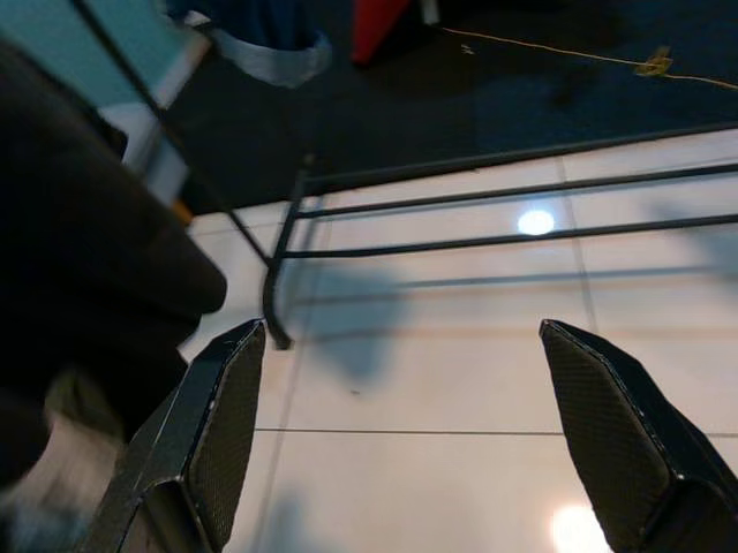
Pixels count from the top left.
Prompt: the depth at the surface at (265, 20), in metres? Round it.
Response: Roughly 0.41 metres from the viewpoint.

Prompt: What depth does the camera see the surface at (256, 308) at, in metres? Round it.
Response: About 0.98 metres.

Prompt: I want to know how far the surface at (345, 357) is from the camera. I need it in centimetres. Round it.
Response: 86 centimetres.

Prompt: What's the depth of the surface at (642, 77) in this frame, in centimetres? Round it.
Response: 102 centimetres.

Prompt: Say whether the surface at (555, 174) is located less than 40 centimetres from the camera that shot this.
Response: no

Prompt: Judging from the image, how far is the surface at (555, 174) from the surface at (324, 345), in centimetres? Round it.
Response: About 58 centimetres, straight-line.

